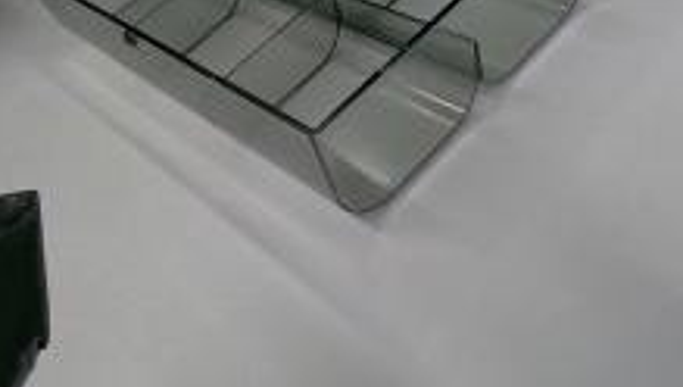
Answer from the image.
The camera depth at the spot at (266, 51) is 25.8 cm.
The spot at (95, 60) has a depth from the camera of 28.7 cm.
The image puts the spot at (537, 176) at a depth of 19.5 cm.
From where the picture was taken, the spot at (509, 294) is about 17.5 cm away.
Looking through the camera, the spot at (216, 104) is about 20.9 cm away.
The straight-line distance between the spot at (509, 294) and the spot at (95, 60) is 20.5 cm.
